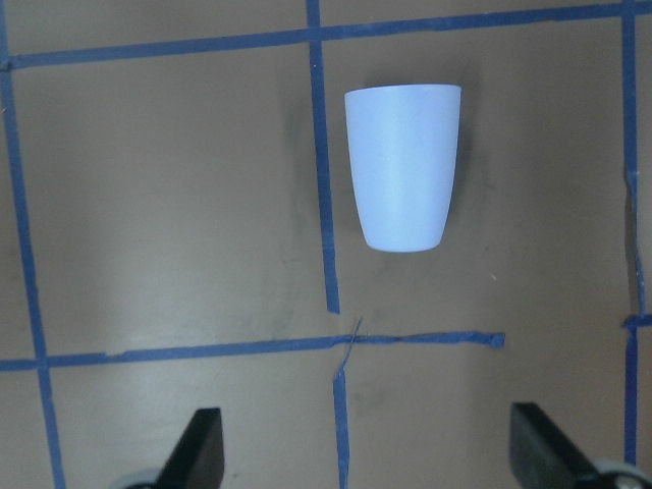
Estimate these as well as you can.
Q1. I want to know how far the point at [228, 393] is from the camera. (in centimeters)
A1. 39 cm

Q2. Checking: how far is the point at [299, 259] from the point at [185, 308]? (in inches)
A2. 4 in

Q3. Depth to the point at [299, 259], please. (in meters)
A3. 0.38 m

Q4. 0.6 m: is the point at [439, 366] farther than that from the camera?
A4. No

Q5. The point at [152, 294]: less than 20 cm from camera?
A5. No

